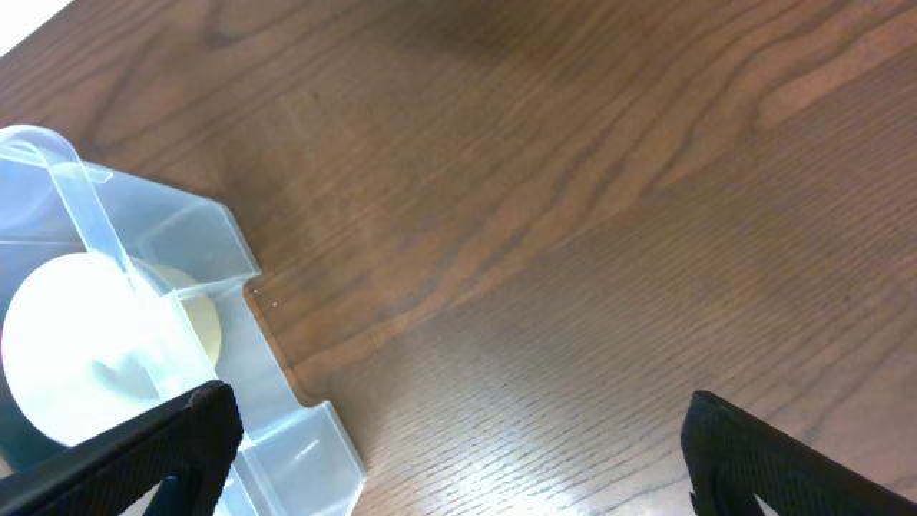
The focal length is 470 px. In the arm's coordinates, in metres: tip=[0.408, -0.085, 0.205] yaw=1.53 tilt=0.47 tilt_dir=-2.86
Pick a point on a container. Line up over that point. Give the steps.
Container: at (78, 208)
Where the gripper would land: (507, 312)
Offset right in the picture: about -0.186 m
Offset up in the picture: about 0.055 m
Picture right, in the arm's axes = (cos(yaw), sin(yaw)) = (cos(1.53), sin(1.53)) = (0.041, 0.999)
Picture up, in the arm's axes = (-sin(yaw), cos(yaw)) = (-0.999, 0.041)
Move = offset right * picture right + offset up * picture up = -0.186 * (0.041, 0.999) + 0.055 * (-0.999, 0.041) = (-0.063, -0.184) m
Goal = tip + move = (0.408, -0.085) + (-0.063, -0.184) = (0.345, -0.269) m
Distance to move = sqrt((-0.063)^2 + (-0.184)^2) = 0.194 m
Lined up before moving (within 0.02 m)? 0.194 >= 0.02, so no
